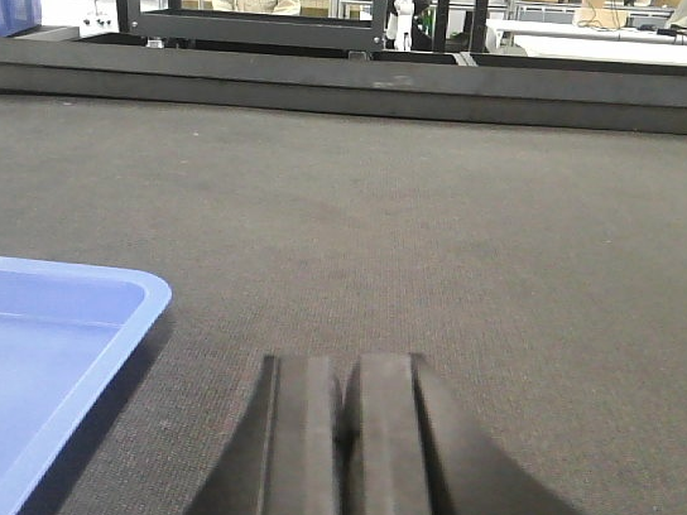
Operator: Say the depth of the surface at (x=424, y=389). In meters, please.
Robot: 0.10 m
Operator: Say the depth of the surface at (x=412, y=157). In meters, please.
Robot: 0.77 m
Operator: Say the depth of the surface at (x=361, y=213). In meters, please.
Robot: 0.60 m
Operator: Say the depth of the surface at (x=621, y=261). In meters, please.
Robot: 0.53 m
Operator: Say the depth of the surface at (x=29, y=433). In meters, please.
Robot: 0.31 m
